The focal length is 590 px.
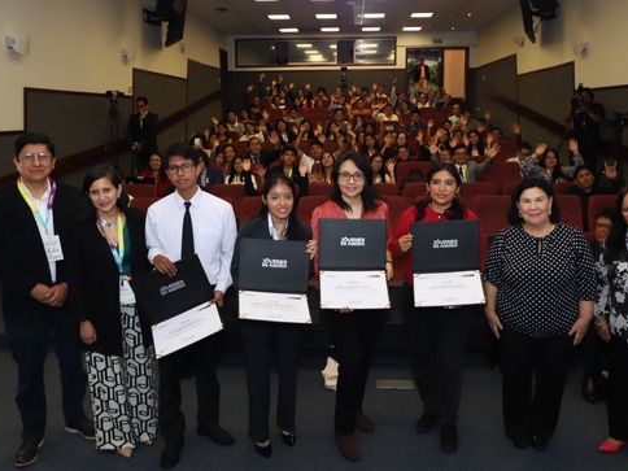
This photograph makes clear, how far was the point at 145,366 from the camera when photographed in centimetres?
291

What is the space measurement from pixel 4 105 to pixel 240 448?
507 centimetres

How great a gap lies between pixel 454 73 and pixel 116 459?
18.3 meters

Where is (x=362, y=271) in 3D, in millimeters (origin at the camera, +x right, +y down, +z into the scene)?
(221, 165, 2675)

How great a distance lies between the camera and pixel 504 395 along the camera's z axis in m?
2.91

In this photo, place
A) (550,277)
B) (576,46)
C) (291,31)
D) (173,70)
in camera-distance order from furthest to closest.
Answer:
(291,31)
(173,70)
(576,46)
(550,277)

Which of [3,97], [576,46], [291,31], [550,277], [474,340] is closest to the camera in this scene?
[550,277]

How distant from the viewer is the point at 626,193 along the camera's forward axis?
2616mm

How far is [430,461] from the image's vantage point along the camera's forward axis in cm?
286

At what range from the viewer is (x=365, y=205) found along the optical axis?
2830mm

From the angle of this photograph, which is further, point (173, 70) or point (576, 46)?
point (173, 70)

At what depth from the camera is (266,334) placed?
2751 mm

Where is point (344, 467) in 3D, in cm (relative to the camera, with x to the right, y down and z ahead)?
(15, 111, 282)

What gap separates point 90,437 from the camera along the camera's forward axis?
124 inches

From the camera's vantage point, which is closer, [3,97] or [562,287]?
[562,287]

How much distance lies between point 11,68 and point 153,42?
16.4ft

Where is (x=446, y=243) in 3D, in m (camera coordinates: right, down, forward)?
(0.61, 0.04, 2.69)

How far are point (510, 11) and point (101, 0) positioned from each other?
358 inches

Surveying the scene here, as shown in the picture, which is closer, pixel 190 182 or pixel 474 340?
pixel 190 182

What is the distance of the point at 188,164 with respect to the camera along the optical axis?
2814 mm

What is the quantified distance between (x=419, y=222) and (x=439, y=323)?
0.52 metres

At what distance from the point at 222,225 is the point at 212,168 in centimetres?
467

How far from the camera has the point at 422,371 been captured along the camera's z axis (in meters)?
3.00
